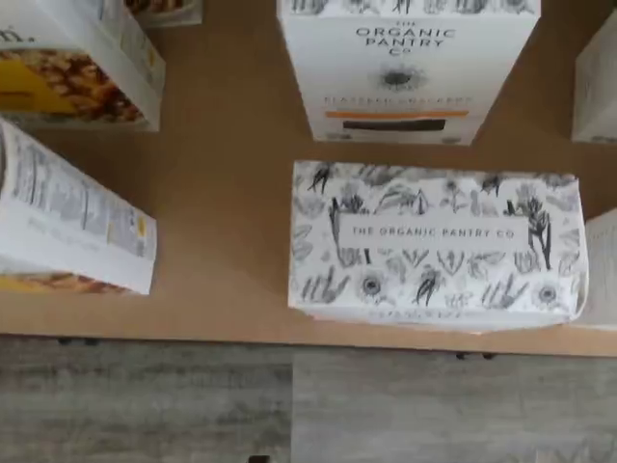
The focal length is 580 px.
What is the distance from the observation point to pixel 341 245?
0.245 metres

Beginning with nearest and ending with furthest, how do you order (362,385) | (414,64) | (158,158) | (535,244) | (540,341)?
(535,244), (414,64), (540,341), (158,158), (362,385)

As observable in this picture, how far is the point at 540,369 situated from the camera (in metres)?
0.475

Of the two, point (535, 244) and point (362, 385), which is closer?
point (535, 244)

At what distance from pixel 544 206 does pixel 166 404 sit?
1.207 ft

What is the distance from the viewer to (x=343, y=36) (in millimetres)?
288

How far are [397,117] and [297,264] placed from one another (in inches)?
7.01

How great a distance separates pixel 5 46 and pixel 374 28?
8.02 inches

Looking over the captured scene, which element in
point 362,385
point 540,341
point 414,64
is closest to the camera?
point 414,64

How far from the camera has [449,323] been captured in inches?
12.47

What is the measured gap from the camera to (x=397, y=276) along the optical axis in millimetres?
241

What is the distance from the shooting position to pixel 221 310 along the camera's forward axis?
1.406 feet

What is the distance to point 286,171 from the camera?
1.455 feet

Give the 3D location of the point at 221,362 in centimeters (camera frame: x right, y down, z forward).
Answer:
(-8.1, 10.2, 49.4)

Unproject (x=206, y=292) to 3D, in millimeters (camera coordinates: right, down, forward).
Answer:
(-82, 37, 431)

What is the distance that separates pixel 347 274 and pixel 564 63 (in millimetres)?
310

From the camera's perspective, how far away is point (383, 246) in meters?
0.242

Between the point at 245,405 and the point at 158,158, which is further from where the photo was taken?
the point at 245,405

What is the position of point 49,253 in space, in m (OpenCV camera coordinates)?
(-0.131, 0.005, 0.287)

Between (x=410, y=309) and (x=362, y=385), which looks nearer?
(x=410, y=309)

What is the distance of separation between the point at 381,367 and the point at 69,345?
0.268 meters

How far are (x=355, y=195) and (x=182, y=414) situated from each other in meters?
0.318

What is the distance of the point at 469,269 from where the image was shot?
0.237 meters
